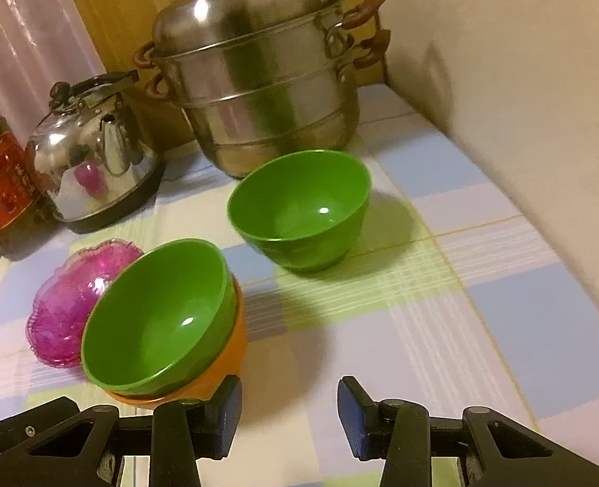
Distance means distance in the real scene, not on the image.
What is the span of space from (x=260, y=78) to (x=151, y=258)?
0.844 feet

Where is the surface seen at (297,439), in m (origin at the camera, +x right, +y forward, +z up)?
(-0.001, 0.291, -0.159)

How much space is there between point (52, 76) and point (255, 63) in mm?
1401

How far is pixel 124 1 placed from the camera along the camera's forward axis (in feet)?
1.800

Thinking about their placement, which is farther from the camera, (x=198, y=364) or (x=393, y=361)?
(x=393, y=361)

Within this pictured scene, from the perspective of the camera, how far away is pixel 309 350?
1.159 feet

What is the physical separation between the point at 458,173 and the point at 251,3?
340mm

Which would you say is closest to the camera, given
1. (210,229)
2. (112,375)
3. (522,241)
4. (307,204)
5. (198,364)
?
(198,364)

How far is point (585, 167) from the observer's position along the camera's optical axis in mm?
289

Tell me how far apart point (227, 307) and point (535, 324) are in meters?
0.275

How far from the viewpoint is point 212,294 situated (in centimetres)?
35.4

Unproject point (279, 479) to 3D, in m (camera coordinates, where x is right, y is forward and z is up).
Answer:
(-0.015, 0.269, -0.186)

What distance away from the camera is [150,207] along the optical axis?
24.21 inches

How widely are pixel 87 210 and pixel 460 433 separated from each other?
652 millimetres

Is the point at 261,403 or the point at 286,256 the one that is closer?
the point at 261,403

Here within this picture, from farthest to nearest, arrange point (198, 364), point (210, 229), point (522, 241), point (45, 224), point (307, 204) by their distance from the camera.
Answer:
point (45, 224)
point (210, 229)
point (307, 204)
point (522, 241)
point (198, 364)

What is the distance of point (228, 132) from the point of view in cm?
51.3

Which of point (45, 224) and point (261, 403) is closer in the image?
point (261, 403)

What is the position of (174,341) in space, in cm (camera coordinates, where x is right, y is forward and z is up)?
(-12.0, 35.2, -9.2)

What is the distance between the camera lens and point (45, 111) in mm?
1385

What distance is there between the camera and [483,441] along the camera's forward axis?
69mm

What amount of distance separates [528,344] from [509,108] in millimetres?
265

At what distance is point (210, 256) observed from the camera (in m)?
0.329
